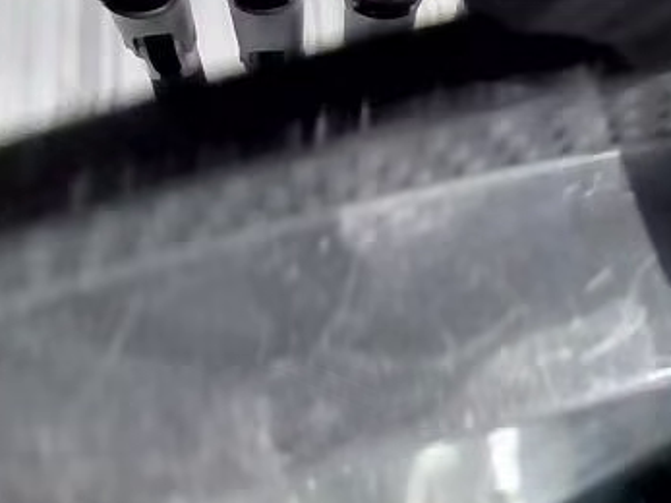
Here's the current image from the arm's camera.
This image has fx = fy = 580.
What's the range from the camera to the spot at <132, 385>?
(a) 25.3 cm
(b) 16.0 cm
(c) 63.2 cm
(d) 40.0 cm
(b)

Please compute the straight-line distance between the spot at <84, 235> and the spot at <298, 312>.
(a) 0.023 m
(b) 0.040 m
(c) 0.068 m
(c)

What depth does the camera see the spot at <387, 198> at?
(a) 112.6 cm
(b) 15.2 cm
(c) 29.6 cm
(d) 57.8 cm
(b)

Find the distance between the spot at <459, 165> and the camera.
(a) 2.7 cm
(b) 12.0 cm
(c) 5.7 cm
(b)

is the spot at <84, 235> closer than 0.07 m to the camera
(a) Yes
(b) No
(b)

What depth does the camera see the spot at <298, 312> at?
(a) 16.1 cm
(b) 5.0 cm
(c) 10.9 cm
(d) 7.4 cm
(a)

